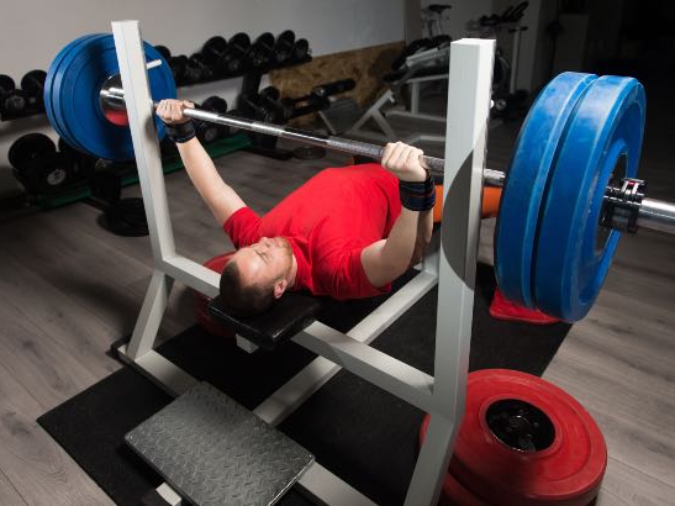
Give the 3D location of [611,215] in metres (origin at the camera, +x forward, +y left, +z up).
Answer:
(0.79, -0.40, 0.06)

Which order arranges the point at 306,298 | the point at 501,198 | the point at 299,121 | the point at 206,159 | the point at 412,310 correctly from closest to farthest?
the point at 501,198 < the point at 306,298 < the point at 206,159 < the point at 412,310 < the point at 299,121

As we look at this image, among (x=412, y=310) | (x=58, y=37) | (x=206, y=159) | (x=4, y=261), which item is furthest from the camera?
(x=58, y=37)

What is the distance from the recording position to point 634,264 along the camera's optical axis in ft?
6.92

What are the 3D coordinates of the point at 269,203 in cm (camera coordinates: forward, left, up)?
(271, 35, 26)

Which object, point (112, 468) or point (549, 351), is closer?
point (112, 468)

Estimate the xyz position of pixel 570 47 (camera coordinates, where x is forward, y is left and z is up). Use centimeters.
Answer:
(518, -226, 199)

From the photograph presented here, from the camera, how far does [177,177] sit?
310 centimetres

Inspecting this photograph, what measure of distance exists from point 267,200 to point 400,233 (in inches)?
70.8

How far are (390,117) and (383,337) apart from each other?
2.99 metres

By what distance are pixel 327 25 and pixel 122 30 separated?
10.4ft

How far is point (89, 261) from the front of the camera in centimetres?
220

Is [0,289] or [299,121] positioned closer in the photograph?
[0,289]

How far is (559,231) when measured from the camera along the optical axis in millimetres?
692

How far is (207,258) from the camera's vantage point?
2.18m

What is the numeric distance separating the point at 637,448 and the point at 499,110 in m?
3.14

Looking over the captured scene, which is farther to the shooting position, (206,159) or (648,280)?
(648,280)

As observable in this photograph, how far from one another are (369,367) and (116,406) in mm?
781

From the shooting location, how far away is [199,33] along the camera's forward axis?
3.30m

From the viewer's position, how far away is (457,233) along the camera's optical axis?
0.88 metres

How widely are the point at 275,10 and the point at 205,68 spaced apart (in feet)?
3.03

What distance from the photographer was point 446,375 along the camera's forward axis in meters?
1.00

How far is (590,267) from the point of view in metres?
0.88
